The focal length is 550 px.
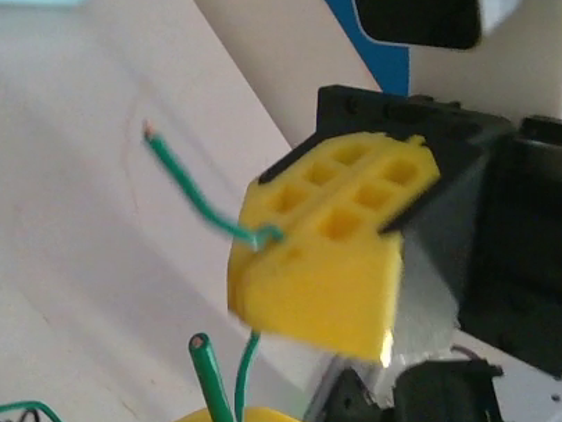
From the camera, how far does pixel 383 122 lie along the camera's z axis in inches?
6.90

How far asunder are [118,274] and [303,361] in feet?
0.682

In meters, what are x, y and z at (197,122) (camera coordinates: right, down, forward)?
(-0.085, -0.089, 0.551)

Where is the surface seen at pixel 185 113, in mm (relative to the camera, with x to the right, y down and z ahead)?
(-96, -97, 543)

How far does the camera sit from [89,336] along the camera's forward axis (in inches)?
13.00

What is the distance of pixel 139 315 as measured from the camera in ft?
1.216

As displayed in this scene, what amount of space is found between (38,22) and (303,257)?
1.321 ft

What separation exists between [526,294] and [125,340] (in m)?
0.266

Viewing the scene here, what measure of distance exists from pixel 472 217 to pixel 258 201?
55mm

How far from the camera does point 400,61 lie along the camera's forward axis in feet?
2.138

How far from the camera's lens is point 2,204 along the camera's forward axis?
1.067 ft

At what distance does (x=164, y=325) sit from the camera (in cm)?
38.5

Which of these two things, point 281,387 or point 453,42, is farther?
point 281,387

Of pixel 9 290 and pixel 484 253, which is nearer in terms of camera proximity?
pixel 484 253

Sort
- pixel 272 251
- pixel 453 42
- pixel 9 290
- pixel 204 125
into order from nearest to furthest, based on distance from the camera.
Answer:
1. pixel 272 251
2. pixel 453 42
3. pixel 9 290
4. pixel 204 125

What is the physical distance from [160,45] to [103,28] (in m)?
0.077

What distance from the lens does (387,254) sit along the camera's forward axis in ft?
0.396

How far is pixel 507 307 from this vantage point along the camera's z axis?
0.530 ft

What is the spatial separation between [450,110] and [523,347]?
7.1 centimetres

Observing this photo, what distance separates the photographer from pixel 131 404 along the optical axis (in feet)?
1.086

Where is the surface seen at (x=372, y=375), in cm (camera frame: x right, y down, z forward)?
(9.6, 17.4, 58.1)

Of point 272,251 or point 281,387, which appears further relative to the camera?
point 281,387

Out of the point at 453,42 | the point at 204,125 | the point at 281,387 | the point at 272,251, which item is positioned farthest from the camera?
the point at 204,125
